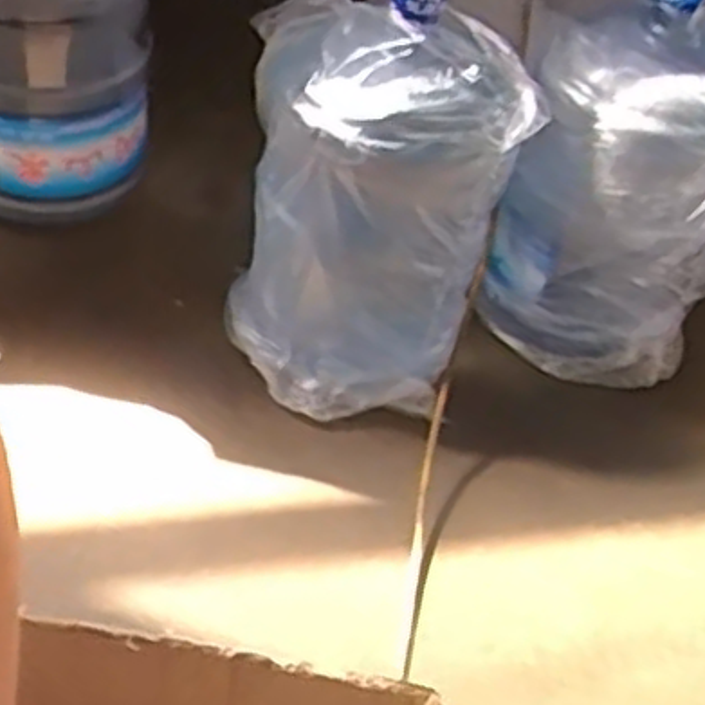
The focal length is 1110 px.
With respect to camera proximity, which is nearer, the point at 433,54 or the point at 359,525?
the point at 433,54

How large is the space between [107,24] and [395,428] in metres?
0.553

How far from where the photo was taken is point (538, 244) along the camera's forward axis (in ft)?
4.040

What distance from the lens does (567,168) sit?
115.1 cm

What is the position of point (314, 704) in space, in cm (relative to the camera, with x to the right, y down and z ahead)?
(-1.7, 15.5, 49.1)

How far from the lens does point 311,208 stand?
3.656ft

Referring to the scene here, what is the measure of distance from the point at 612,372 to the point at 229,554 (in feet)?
1.670

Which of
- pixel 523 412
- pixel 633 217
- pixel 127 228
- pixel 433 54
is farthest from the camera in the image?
pixel 127 228

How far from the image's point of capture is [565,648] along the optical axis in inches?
42.66

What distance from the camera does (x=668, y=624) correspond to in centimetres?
111.5

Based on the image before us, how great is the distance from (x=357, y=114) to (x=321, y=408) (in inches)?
13.58

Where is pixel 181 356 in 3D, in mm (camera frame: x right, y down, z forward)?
(-205, 4, 1328)

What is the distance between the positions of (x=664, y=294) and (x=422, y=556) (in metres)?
0.401

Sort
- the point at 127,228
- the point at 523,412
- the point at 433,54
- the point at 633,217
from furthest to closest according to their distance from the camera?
the point at 127,228
the point at 523,412
the point at 633,217
the point at 433,54

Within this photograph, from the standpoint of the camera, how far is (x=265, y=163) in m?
1.148

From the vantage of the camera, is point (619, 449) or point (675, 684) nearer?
point (675, 684)

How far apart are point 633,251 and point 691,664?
0.420 metres

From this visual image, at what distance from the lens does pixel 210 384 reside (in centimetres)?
130.9

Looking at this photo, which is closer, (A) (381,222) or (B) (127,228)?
(A) (381,222)

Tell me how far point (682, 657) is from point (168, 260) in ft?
2.421

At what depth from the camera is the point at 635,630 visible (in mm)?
1104

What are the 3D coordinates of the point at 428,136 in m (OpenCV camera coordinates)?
(0.070, -0.200, 1.022)

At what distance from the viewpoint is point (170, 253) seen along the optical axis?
137.1cm
